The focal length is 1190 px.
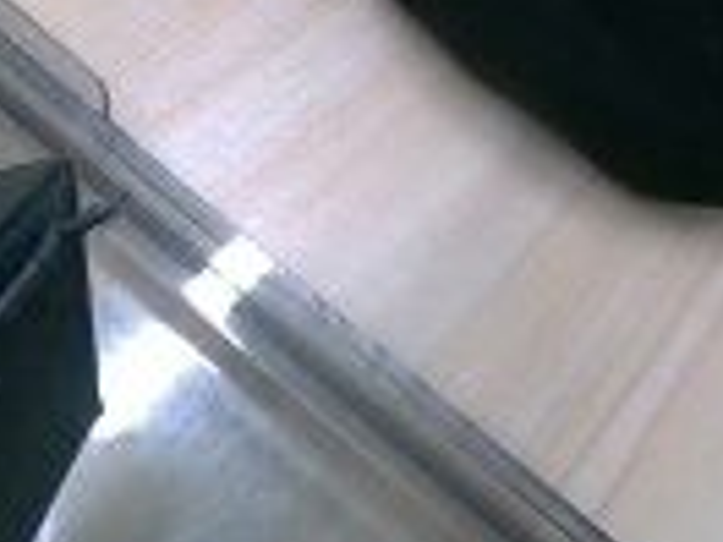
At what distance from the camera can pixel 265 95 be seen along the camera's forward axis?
158 mm

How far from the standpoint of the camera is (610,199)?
0.524ft

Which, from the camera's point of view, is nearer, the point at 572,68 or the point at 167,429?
the point at 167,429

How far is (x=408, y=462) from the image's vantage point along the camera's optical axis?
13.9cm

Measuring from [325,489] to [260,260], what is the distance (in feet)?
0.095

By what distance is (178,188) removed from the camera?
0.485 feet

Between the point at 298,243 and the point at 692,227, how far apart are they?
0.054 m

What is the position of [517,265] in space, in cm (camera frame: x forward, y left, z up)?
(15.3, -2.0, 0.1)

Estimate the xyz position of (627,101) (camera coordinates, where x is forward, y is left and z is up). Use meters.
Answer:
(0.160, -0.037, 0.023)

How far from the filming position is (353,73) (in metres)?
0.162

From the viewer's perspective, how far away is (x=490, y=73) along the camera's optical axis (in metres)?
0.165

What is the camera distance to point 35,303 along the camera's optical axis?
87 millimetres

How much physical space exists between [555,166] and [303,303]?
0.041 meters

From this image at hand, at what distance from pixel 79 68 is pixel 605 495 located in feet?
0.278

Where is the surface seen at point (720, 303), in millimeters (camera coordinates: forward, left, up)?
(155, -47, -4)

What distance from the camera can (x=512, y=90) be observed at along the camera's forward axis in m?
0.165

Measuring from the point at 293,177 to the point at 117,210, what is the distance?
2.3 centimetres

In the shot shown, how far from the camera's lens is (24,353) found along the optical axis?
85 millimetres

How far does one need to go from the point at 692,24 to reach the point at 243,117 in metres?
0.067

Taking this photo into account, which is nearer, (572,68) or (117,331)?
(117,331)
